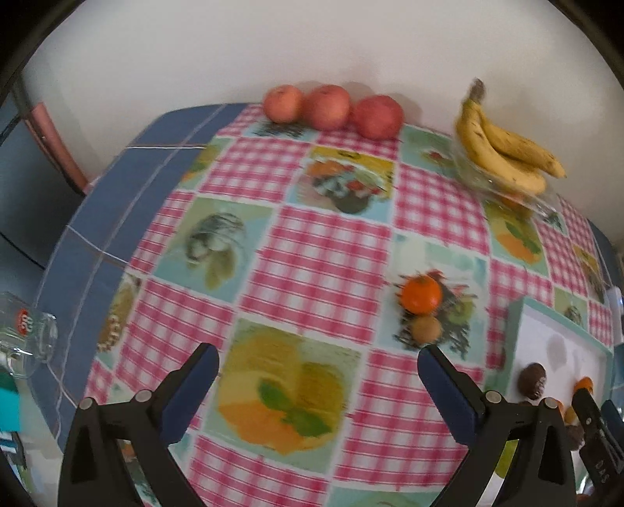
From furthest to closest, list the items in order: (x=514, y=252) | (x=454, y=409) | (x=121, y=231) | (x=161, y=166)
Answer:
(x=161, y=166)
(x=121, y=231)
(x=514, y=252)
(x=454, y=409)

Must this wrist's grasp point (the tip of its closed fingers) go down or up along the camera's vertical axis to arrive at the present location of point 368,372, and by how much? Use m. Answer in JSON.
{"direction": "down", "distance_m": 0.049}

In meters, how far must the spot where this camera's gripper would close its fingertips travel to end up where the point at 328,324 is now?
0.079

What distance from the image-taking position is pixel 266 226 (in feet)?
0.822

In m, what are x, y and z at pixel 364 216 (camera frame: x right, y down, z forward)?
(0.052, -0.063, 0.251)

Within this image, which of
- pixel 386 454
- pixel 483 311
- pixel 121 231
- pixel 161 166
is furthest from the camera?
pixel 161 166

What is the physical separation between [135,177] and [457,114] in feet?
1.902

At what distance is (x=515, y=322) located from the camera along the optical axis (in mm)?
177

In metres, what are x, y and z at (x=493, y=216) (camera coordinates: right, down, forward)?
(0.241, -0.079, 0.254)

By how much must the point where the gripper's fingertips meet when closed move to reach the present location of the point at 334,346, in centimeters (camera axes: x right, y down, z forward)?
(1.6, 2.7, 6.9)

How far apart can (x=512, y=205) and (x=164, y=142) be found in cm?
62.2

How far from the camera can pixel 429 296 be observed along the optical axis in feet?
0.608

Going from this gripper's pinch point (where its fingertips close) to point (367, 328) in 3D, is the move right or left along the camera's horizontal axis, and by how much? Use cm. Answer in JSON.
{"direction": "right", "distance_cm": 4.5}

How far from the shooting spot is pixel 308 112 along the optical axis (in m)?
0.304

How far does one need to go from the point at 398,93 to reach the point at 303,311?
1.276ft

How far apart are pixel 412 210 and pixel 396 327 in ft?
0.448

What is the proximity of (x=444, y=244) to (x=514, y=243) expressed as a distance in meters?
0.120

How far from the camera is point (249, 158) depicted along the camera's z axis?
298 mm

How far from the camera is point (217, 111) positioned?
38.6 cm

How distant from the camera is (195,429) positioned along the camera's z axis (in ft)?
0.539

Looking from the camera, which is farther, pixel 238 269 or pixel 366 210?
pixel 366 210

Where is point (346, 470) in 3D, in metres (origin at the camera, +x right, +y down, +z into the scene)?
(0.025, 0.165, 0.152)

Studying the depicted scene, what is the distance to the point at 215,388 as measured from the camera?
7.20 inches

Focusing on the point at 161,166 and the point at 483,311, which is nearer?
the point at 483,311

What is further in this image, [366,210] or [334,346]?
[366,210]

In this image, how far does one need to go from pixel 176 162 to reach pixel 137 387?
334 mm

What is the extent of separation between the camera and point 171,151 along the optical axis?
1.094 feet
